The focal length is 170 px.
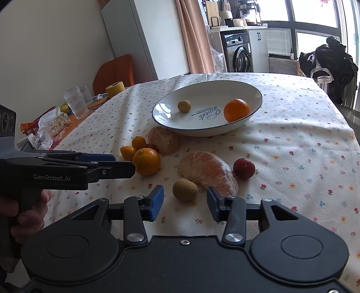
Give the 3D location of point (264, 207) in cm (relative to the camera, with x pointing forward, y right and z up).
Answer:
(7.8, 4.2, -3.1)

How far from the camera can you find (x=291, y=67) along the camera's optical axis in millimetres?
2035

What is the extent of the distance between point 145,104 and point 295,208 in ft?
1.458

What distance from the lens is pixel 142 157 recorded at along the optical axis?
223 mm

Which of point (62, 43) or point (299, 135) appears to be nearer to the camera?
point (299, 135)

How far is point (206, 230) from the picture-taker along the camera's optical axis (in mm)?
154

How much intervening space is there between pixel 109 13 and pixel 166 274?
1.617m

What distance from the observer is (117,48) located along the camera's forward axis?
119.9cm

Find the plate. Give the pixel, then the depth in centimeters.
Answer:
(256, 90), 28.9 centimeters

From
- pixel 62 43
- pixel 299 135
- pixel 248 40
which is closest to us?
pixel 299 135

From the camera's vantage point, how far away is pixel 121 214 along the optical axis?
0.275ft

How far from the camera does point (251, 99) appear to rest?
0.291 m

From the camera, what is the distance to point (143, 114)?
1.353ft

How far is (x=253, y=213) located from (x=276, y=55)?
302.5 cm

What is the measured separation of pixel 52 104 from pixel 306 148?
1.557m

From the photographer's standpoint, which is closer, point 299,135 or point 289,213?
point 289,213

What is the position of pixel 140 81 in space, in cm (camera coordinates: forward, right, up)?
(124.8, -35.8, 53.9)

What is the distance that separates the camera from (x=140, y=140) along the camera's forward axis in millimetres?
281
